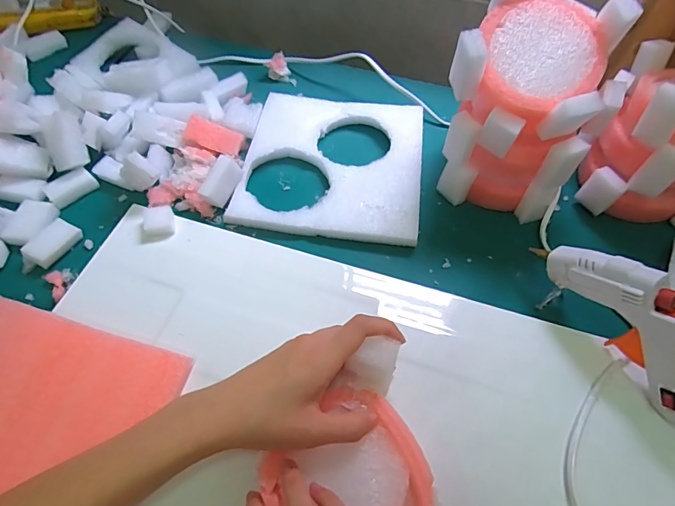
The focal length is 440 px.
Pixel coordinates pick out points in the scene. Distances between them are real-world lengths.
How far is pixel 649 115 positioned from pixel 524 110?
111 millimetres

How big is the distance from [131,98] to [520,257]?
1.394 ft

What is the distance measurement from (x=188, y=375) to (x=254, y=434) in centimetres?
9.8

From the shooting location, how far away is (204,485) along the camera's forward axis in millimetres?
286

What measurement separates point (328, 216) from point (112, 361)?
0.21 m

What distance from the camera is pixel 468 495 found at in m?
0.29

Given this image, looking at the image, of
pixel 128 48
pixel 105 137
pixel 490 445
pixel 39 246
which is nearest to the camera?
pixel 490 445

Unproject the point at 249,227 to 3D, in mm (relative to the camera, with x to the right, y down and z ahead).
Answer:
(-82, -24, 406)

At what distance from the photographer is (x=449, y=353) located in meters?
0.34

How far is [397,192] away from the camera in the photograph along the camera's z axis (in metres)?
0.41

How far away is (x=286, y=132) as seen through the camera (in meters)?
0.46

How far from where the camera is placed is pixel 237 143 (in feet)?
1.47

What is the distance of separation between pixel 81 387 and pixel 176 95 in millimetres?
321

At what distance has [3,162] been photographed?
15.87 inches

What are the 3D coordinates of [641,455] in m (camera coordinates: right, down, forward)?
(0.210, 0.140, 0.302)

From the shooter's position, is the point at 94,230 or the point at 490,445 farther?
the point at 94,230

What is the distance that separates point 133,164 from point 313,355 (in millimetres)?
238

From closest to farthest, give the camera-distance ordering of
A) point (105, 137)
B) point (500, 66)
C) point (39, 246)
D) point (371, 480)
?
point (371, 480), point (500, 66), point (39, 246), point (105, 137)

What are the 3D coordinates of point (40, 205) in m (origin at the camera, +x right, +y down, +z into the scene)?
(-0.275, -0.044, 0.405)

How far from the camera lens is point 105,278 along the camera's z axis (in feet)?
1.21

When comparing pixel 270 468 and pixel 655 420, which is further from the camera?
pixel 655 420

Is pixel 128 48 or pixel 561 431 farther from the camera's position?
pixel 128 48

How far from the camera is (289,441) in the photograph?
25.1cm
